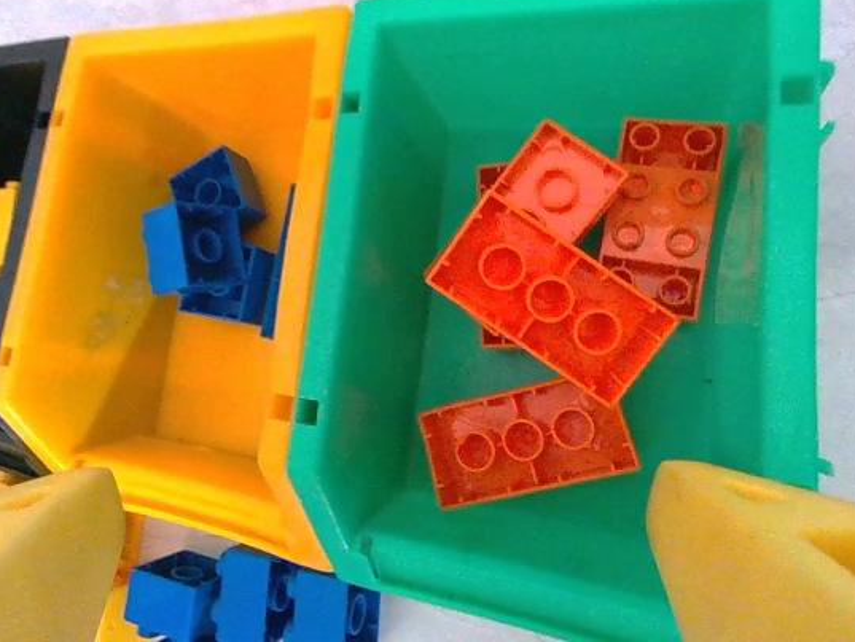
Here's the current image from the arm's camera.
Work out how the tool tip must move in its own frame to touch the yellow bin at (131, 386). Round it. 4 inches left, then 4 inches down, then 6 inches forward
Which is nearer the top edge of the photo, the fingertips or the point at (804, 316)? the point at (804, 316)
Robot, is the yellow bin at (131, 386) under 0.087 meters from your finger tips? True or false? false
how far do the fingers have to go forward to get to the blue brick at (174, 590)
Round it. about 3 inches
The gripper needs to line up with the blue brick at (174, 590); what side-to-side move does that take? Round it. 3 inches left
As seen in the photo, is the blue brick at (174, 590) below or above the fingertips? below
